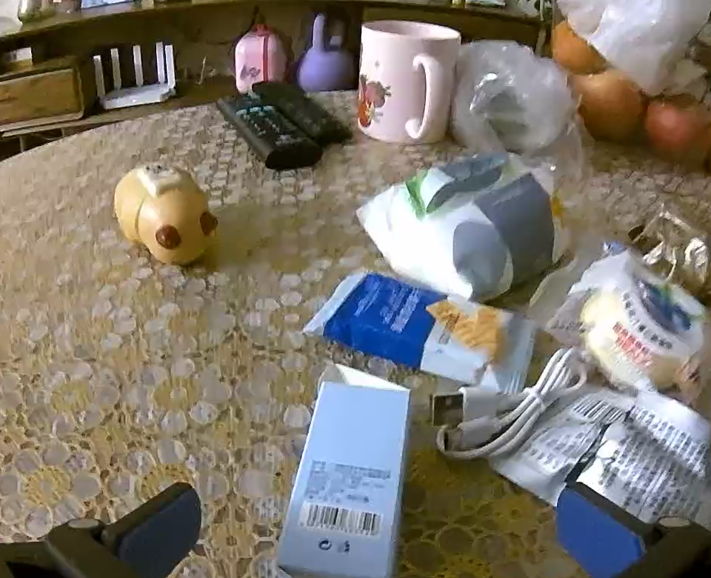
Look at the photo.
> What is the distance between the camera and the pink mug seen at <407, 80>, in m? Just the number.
0.41
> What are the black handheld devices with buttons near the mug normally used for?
Controlling electronics from afar
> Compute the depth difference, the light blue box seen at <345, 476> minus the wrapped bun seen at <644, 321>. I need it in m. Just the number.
-0.05
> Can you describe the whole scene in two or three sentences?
A table with a floral, lace-like cover holds a mix of household items, including packaged snacks, a box, a cable, a mug and a small round yellowish figure. Round fruit and plastic bags sit toward the back, near a wooden shelf. Two dark gripper fingers with blue pads reach in from the bottom corners.
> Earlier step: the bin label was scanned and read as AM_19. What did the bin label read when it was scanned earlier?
The bin label read AM_19.
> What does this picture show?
It shows a gripper's view of a cluttered household table with snacks, packaging and everyday objects on it.
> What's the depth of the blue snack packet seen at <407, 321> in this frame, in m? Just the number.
0.24
